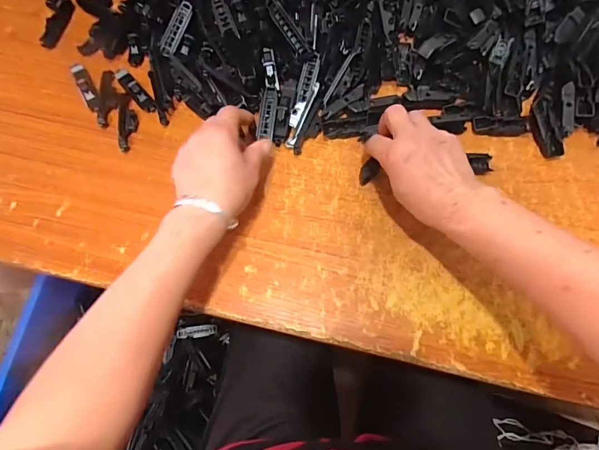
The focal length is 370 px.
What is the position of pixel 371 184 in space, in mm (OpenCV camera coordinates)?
(83, -48, 431)

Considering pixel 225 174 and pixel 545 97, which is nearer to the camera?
pixel 225 174

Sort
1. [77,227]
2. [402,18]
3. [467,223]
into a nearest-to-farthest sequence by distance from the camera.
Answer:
[467,223] < [77,227] < [402,18]

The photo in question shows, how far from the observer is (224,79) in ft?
1.415

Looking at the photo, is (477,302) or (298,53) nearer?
(477,302)

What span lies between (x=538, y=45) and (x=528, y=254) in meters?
0.318

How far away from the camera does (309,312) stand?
0.384 meters

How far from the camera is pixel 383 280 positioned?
0.395 metres

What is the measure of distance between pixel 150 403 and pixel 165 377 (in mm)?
47

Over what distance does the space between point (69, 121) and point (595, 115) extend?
0.631m

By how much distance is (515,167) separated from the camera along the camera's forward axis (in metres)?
0.437

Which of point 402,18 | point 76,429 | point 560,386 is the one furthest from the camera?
point 402,18

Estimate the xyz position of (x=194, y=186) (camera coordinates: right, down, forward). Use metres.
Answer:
(-0.096, -0.035, 0.338)

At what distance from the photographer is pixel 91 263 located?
1.322ft

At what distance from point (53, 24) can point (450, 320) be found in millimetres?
629

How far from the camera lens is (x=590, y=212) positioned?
41.2 cm

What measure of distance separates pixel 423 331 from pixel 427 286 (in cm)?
4.7

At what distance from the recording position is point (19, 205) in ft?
1.397

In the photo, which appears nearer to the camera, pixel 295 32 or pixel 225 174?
pixel 225 174

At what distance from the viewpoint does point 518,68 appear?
1.476 ft

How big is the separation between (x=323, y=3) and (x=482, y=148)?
26.2 centimetres

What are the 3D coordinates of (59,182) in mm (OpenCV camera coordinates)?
(-282, -50, 435)

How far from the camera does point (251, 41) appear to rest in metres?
0.445
